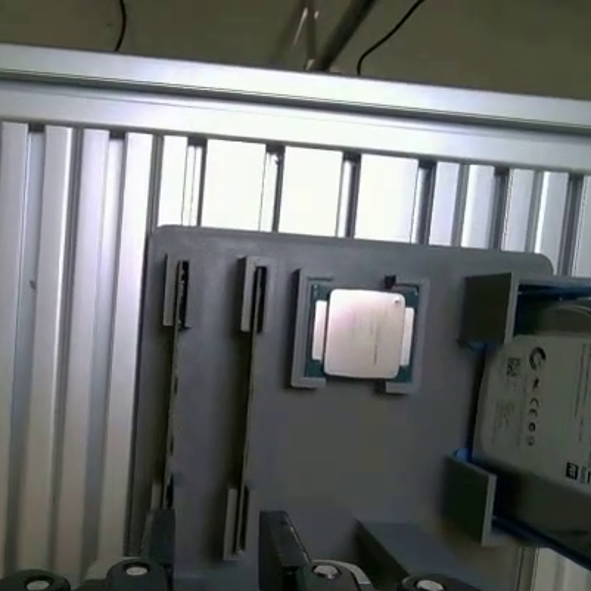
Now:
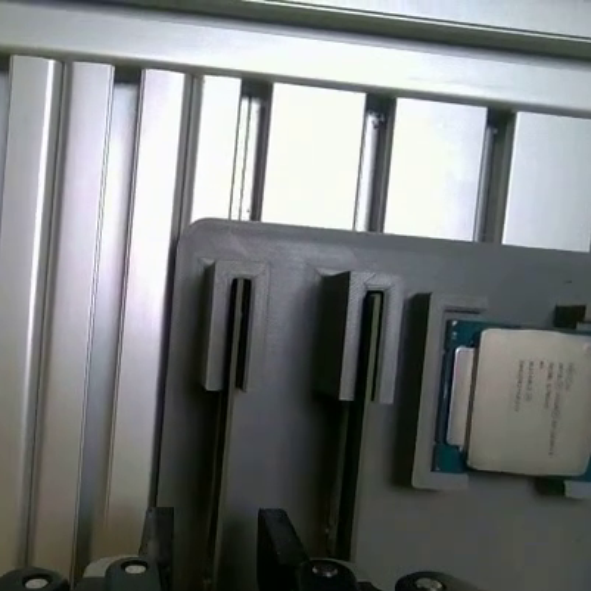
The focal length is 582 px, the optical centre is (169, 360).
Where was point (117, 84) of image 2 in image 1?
[110, 141]
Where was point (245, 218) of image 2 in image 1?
[192, 224]
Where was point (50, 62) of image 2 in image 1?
[69, 129]
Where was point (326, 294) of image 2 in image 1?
[239, 270]
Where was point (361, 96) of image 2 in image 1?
[263, 146]
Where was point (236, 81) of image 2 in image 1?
[184, 139]
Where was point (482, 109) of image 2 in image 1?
[339, 153]
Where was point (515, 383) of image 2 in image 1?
[351, 322]
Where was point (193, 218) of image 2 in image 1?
[158, 225]
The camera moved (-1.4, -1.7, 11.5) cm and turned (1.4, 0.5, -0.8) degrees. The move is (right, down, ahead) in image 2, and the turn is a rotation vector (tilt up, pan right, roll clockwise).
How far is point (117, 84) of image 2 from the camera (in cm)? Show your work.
In image 1: (110, 141)
Lens distortion: small
Corrected for the turn = (110, 141) rotated by (-1.4, -0.5, 0.8) degrees = (108, 156)
Disparity in y = 156 - 84 = 72 px
Pixels from centre = 156 - 360 = -204 px
Depth = (focal length × move down - pixels from centre × move ahead) / disparity = (582 × (-1.7) - (-204) × 11.5) / 72 = (-989.4 - (-2346)) / 72 = 1356.6 / 72 = 18.8 cm
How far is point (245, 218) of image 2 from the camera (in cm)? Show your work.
In image 1: (192, 224)
Lens distortion: small
Corrected for the turn = (192, 224) rotated by (-1.4, -0.5, 0.8) degrees = (189, 239)
Disparity in x = 189 - 245 = -56 px
Pixels from centre = 189 - 169 = 20 px
Depth = (focal length × move right - pixels from centre × move ahead) / disparity = (582 × (-1.4) - 20 × 11.5) / (-56) = (-814.8 - 230) / (-56) = -1044.8 / (-56) = 18.7 cm
